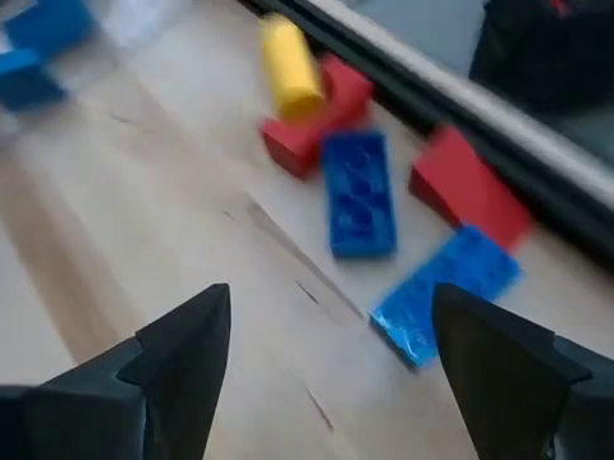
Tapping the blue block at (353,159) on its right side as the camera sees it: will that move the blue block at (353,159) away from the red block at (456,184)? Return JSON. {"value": "yes"}
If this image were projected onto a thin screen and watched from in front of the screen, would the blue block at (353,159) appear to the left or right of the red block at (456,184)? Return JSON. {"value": "left"}
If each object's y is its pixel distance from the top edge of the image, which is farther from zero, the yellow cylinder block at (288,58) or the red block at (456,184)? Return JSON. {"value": "the red block"}
